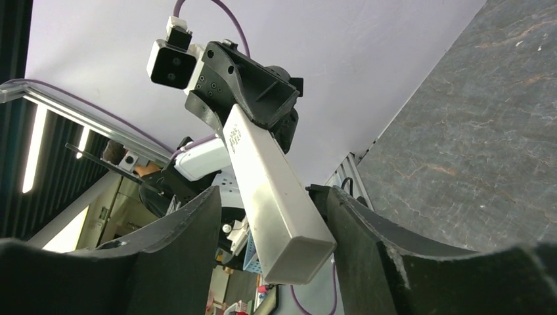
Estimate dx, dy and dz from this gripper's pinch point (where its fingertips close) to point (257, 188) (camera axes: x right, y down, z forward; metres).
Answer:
(-0.009, 0.000, 0.005)

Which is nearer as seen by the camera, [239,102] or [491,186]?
[239,102]

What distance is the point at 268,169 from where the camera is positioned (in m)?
0.155

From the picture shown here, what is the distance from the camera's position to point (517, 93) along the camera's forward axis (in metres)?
0.417

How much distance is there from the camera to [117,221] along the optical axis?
14.476ft

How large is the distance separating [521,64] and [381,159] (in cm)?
30.9

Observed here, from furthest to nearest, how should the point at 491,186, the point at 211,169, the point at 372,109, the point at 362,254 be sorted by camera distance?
the point at 372,109
the point at 211,169
the point at 491,186
the point at 362,254

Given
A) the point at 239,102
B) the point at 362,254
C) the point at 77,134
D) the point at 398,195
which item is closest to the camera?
the point at 362,254

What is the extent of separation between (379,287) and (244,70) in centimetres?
24.0

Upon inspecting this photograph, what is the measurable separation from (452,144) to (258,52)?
49.8cm

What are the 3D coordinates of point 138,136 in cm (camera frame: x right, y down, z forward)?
(-41.7, -6.7, 85.4)

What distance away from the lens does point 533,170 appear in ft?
1.134

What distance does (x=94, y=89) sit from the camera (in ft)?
2.621

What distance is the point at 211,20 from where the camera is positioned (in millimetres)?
705

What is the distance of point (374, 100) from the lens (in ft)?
2.549

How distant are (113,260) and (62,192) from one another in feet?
15.109

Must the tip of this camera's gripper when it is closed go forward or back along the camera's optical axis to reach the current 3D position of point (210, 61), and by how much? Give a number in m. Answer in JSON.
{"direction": "forward", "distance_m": 0.124}

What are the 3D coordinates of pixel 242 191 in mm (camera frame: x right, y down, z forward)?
(-21, 20, 171)

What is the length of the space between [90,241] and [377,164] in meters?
4.820

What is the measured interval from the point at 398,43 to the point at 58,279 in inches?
31.82

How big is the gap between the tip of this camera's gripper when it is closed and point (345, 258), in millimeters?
58

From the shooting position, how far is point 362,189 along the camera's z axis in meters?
0.687

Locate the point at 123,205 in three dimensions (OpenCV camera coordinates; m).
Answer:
(-2.440, 0.750, 4.477)

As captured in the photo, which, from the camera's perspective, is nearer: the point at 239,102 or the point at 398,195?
the point at 239,102

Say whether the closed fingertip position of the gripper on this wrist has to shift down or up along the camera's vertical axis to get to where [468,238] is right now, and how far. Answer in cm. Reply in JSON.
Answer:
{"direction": "down", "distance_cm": 9.1}

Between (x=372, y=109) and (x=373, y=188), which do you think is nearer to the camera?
(x=373, y=188)

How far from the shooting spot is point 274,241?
124 mm
